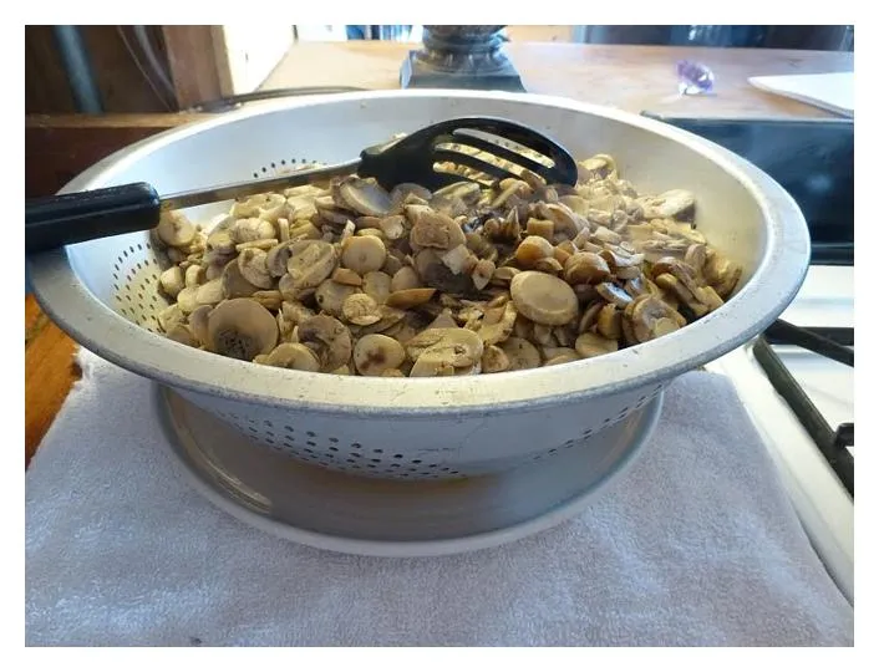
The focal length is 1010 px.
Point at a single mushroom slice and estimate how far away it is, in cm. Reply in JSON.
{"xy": [445, 352], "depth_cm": 46.9}
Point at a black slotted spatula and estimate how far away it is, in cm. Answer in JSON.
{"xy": [372, 162], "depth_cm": 61.2}
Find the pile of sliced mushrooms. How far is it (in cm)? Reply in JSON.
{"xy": [441, 274], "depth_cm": 51.9}
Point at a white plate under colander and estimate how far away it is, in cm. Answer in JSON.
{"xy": [390, 499], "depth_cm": 49.3}
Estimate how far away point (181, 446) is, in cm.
53.0
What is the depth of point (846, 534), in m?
0.517
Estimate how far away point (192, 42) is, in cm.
78.7
